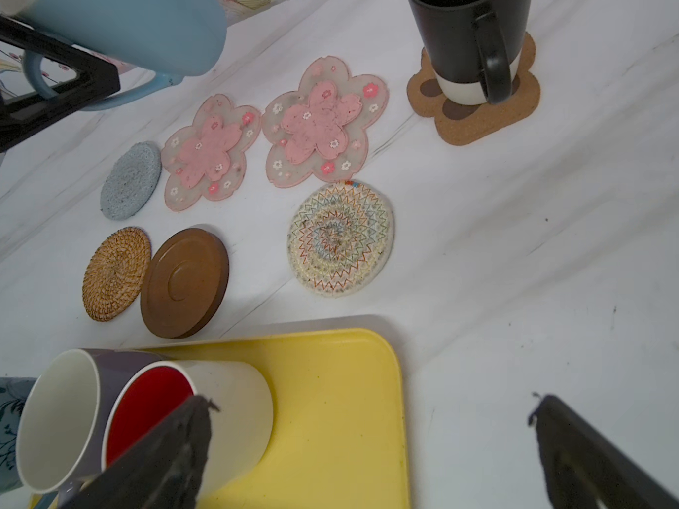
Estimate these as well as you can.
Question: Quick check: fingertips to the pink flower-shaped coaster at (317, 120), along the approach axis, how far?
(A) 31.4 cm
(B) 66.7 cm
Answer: A

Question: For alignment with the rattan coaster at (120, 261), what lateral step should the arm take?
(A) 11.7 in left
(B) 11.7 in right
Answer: A

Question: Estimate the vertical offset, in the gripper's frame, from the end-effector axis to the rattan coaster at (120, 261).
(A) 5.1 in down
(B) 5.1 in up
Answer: A

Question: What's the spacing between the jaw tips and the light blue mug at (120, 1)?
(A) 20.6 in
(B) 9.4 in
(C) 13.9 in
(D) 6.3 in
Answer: B

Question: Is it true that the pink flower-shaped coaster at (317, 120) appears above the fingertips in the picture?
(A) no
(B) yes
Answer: B

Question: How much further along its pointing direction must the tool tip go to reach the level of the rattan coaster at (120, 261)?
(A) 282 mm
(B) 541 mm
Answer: A

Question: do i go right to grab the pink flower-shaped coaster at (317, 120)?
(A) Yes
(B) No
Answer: B

